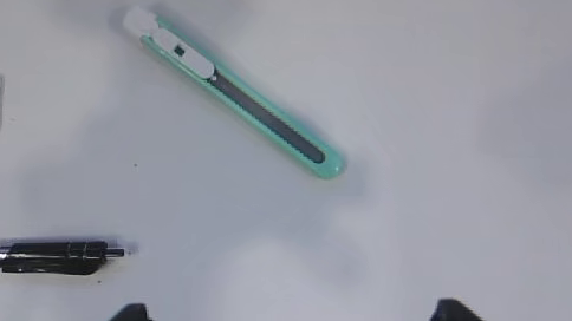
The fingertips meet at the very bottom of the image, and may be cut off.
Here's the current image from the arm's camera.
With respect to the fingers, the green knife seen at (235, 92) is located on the left.
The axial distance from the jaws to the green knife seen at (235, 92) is 18.1 centimetres.
